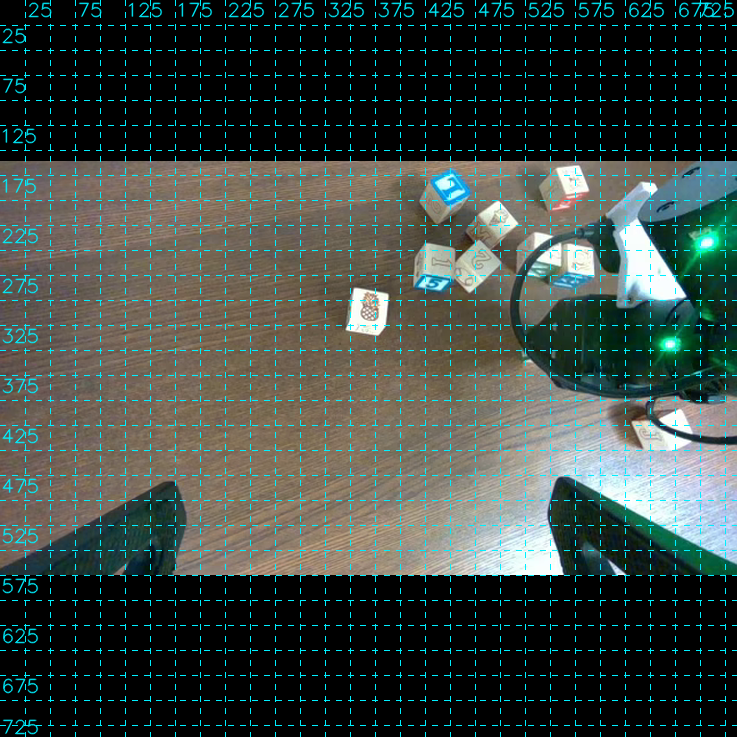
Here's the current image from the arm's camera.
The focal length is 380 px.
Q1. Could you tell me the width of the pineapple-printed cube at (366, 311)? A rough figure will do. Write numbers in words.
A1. three centimetres

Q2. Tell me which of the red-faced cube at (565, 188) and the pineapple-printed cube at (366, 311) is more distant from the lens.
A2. the red-faced cube

